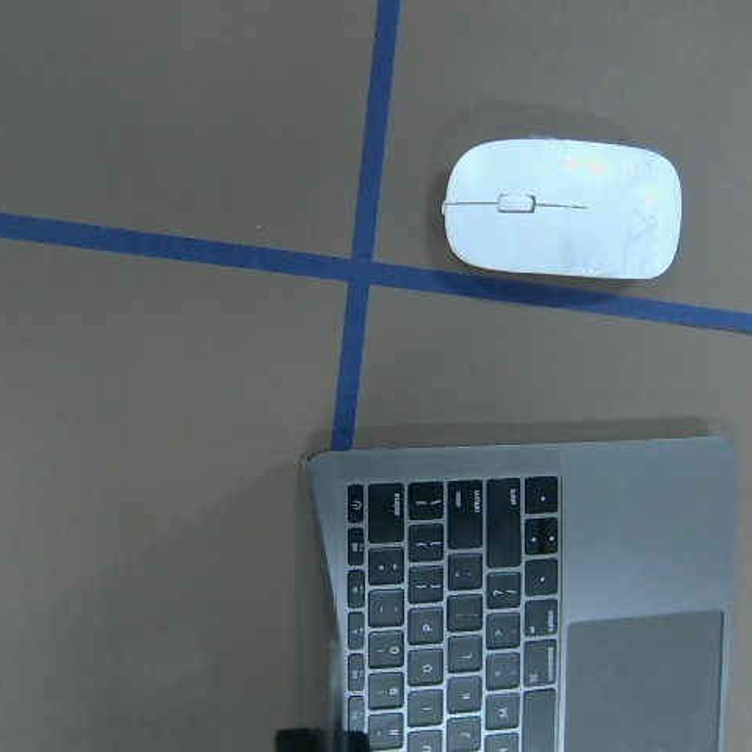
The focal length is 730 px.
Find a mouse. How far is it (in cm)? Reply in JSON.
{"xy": [563, 207], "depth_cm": 31.7}
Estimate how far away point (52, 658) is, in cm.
31.2
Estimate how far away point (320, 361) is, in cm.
32.4
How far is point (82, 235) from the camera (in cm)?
30.3
